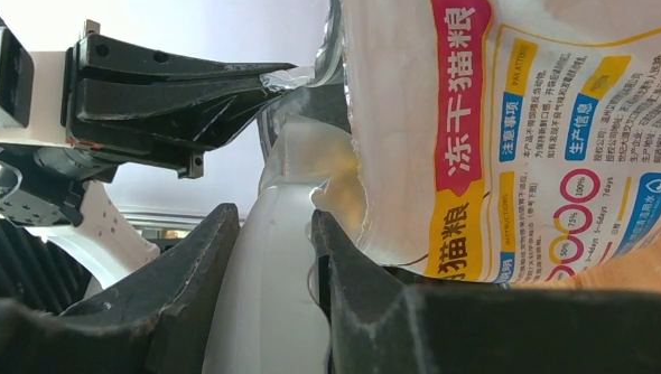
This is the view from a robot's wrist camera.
Compute the depth of pixel (324, 372) in camera coordinates. Use mm. Leave out the unit.
86
Not the pixel distance, the real one: how far is pixel (364, 106) from pixel (74, 246) (mm)? Leave out the unit.
367
If you measured straight from pixel (615, 235) to pixel (199, 307) with a ruler, what would you get (mm)? Leave out the unit.
236
Report the depth value at pixel (199, 307). Use mm. Leave out the unit.
91
the depth at pixel (74, 246) (mm)? Leave out the unit.
436
Distance between pixel (166, 44) and pixel (167, 29) please
Use mm. Leave out the unit.
24
